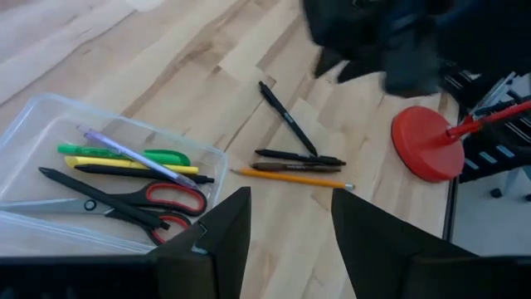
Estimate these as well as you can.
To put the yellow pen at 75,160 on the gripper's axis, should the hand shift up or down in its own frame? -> down
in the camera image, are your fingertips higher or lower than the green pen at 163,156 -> lower
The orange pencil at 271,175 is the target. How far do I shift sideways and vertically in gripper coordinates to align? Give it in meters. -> 0.006 to the left, 0.100 down
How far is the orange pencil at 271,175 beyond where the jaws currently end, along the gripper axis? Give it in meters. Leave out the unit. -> 0.236
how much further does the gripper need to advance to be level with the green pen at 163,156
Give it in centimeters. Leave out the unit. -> 19.8
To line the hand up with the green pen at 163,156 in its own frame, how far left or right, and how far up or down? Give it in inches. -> 5.3 to the left, 2.3 down
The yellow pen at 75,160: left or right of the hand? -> left
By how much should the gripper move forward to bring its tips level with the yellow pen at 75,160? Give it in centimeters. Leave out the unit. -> 16.5
